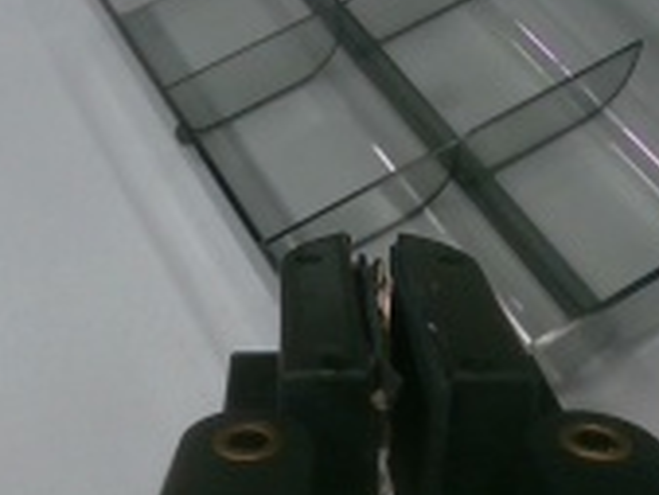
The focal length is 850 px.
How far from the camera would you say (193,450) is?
2.75 inches

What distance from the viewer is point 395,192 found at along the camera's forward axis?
0.221 m

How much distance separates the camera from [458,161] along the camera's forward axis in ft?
0.744

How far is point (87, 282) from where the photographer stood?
233mm

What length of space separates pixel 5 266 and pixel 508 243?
14.0cm

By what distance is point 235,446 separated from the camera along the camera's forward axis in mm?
71

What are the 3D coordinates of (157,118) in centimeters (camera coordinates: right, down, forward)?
(-5.3, -4.0, 26.0)

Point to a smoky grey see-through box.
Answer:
[473,48]

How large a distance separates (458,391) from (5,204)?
206 millimetres

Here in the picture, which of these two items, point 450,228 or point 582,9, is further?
point 582,9

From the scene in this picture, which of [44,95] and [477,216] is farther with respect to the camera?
[44,95]

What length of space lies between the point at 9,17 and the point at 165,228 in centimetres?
10.6

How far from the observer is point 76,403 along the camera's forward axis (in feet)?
0.707

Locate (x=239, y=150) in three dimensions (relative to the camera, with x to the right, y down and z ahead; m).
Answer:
(-0.027, -0.029, 0.250)

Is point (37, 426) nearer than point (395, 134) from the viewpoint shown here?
Yes

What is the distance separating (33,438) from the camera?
0.211m

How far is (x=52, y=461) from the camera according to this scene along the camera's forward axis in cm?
20.8

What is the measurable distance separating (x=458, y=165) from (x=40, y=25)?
0.152 m
